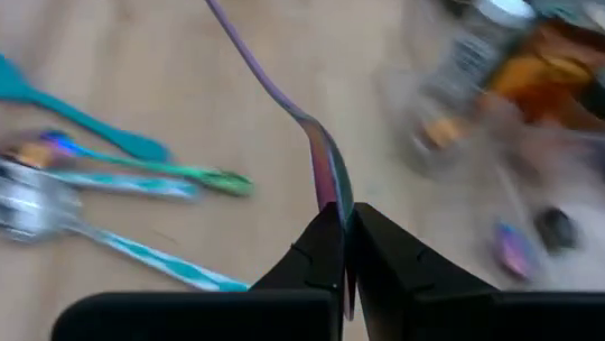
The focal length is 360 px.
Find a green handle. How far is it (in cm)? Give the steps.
Position in the image: (136, 145)
Opposite edges: (32, 100), (169, 159)
Span in the image = √((169 − 32)² + (159 − 100)²) = 149 px
Actual span ≈ 11.0 cm
Distance from the camera = focal length × actual span / span in the image = 360 × 11.0 / 149 = 26.6 cm
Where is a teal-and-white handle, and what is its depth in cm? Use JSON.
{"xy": [119, 182], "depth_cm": 24.3}
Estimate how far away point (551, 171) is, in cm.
34.7
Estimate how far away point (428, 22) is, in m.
0.48
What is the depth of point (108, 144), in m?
0.26
